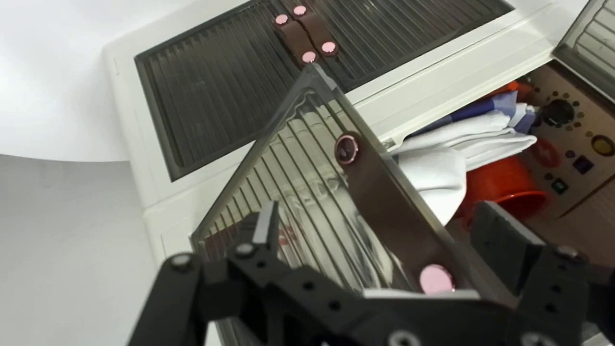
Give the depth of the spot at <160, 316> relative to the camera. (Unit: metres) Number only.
0.085

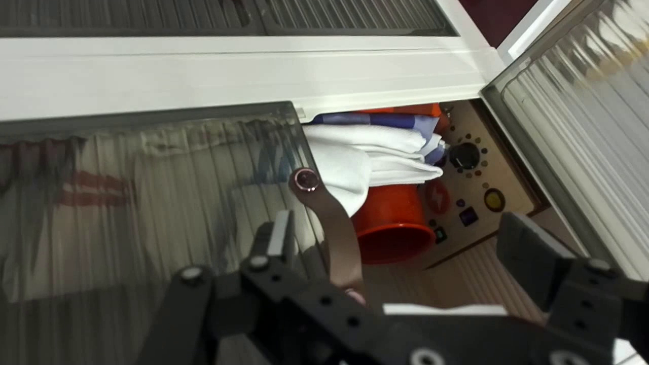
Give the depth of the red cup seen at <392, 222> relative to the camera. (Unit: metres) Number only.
0.335

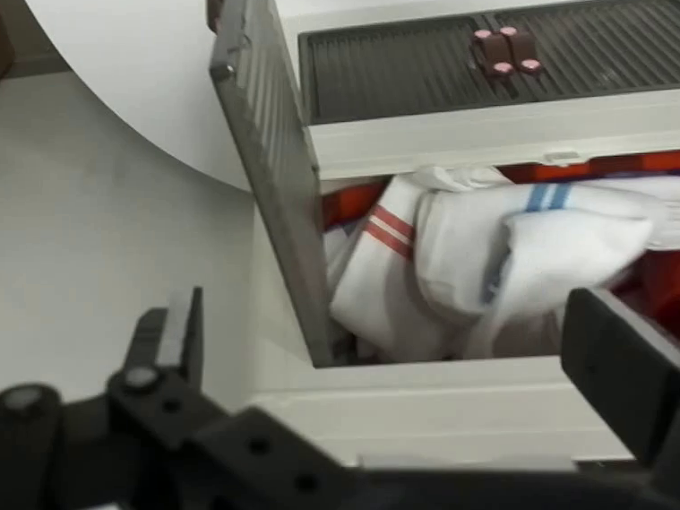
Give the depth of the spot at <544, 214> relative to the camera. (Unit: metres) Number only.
0.505

